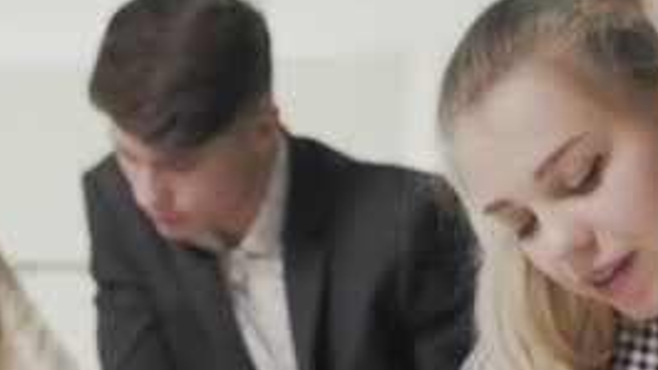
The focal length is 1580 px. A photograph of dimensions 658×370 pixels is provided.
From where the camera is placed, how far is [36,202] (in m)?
4.86

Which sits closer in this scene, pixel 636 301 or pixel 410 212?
pixel 636 301

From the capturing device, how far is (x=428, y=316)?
2270mm

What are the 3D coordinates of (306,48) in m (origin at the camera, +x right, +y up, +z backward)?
(-0.07, 0.41, -4.76)

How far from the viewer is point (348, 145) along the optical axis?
185 inches

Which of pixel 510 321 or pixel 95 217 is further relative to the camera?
pixel 95 217

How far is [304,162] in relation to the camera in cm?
236

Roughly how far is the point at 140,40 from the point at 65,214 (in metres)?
2.72

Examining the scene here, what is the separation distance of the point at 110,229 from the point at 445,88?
39.6 inches

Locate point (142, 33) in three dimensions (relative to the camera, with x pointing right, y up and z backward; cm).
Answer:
(-25, 21, -220)

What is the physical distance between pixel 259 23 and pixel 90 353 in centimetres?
280

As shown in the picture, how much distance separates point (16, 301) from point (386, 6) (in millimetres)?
2565

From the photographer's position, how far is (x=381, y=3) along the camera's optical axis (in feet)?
15.7

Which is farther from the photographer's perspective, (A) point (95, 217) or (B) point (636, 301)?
(A) point (95, 217)

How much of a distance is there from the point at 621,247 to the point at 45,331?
114cm

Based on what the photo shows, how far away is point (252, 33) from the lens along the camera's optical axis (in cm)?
229

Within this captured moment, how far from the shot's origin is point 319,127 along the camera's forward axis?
472 centimetres

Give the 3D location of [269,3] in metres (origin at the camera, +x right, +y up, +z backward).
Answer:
(-0.18, 0.55, -4.84)

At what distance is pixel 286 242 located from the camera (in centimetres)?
228

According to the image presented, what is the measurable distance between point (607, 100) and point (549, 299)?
0.70 feet

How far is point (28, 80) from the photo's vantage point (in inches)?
191
